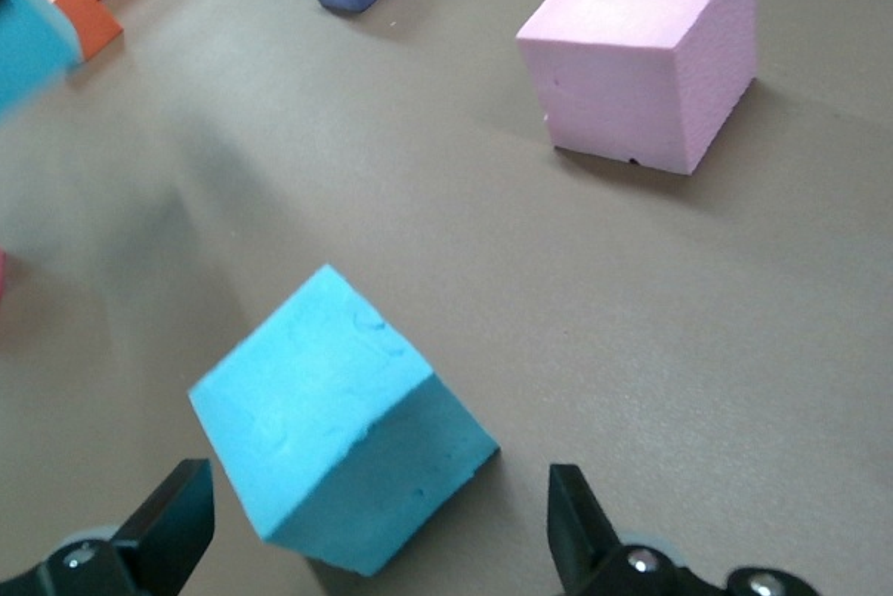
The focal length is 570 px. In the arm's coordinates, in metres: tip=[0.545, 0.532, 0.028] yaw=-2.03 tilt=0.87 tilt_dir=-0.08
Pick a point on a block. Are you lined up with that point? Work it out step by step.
Block: pixel (339, 435)
Where the gripper would land if lowered vertically: (385, 475)
Gap right in the picture ≈ -0.002 m
Gap up in the picture ≈ 0.004 m
Picture right, in the arm's axes = (cos(yaw), sin(yaw)) = (cos(-2.03), sin(-2.03)) = (-0.443, -0.896)
Picture up, in the arm's axes = (-sin(yaw), cos(yaw)) = (0.896, -0.443)
Move = gap right × picture right + gap up × picture up = -0.002 × (-0.443, -0.896) + 0.004 × (0.896, -0.443) = (0.004, 0.000) m
New position = tip + move = (0.545, 0.532) + (0.004, 0.000) = (0.549, 0.532) m
Length of the move = √(0.004² + 0.000²) = 0.004 m
Lined up (within 0.02 m)? 0.004 < 0.02, so yes
